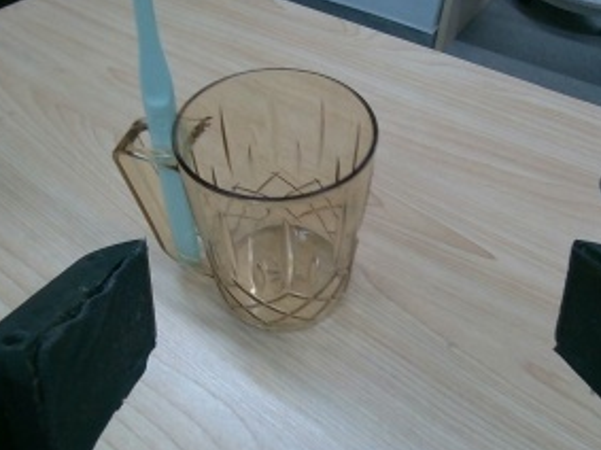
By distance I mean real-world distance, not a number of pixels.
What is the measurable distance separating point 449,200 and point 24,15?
0.42 metres

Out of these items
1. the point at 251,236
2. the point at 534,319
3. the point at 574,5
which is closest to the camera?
the point at 251,236

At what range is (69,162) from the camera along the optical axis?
31.0 cm

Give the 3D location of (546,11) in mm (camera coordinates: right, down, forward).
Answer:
(976, -846, 1790)

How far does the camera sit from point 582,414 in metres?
0.20

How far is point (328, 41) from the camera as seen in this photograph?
1.357 feet

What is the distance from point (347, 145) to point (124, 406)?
6.05 inches

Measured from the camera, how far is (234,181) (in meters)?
0.23

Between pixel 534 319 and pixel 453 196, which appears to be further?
pixel 453 196

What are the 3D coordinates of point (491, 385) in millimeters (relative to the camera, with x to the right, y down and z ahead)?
(89, 75, 211)

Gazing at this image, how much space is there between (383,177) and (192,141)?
14.8 cm

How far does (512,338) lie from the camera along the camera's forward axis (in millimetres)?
226

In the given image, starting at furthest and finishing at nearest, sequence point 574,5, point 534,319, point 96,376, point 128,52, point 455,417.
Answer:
point 574,5 > point 128,52 > point 534,319 > point 455,417 > point 96,376

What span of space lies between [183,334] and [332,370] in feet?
0.25

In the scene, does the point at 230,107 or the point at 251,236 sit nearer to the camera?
the point at 251,236

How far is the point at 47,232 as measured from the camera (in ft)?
0.89

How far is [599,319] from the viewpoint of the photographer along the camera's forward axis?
80mm

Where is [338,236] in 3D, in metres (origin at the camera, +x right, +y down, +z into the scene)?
(0.015, 0.005, 0.180)

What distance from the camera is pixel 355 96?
0.19m

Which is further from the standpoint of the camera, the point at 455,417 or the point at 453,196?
the point at 453,196

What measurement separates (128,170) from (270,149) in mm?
68

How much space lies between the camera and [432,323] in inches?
9.17

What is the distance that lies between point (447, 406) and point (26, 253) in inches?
9.32
